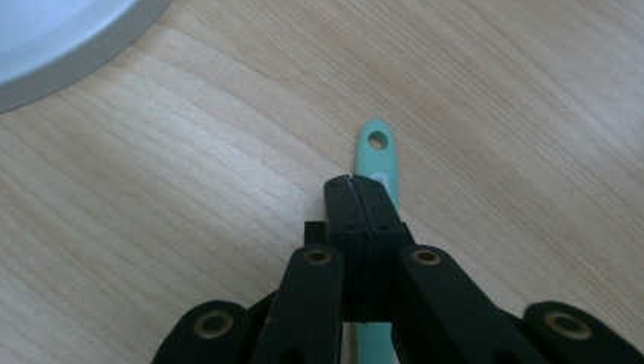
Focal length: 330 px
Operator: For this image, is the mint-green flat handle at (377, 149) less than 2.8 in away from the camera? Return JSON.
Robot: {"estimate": false}
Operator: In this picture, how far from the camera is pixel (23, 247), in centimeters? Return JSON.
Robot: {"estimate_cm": 10.4}
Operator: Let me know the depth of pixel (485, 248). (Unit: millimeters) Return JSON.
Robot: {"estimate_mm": 122}
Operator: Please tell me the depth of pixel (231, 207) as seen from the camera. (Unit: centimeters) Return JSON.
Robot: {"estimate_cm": 11.5}
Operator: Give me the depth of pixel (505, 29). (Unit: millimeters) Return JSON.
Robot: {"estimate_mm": 147}
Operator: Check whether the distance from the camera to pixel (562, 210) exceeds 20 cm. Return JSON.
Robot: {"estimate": false}
